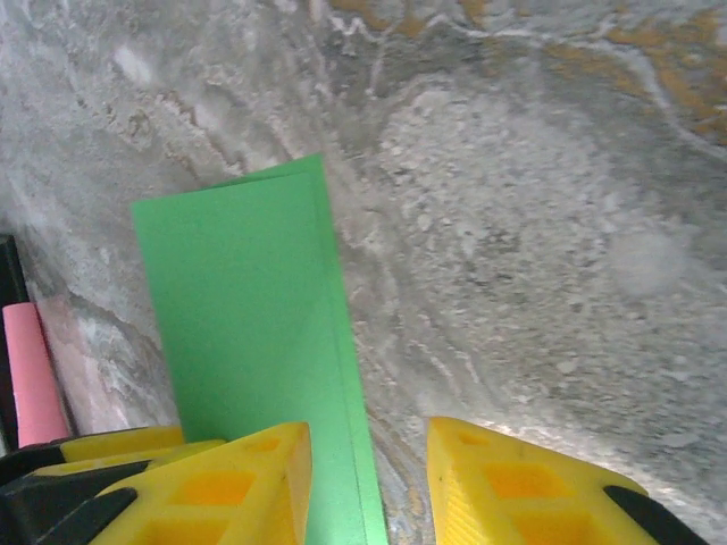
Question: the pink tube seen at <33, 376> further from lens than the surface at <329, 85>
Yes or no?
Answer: yes

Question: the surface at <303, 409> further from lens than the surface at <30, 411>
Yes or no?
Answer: no

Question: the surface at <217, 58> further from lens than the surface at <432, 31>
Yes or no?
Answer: yes

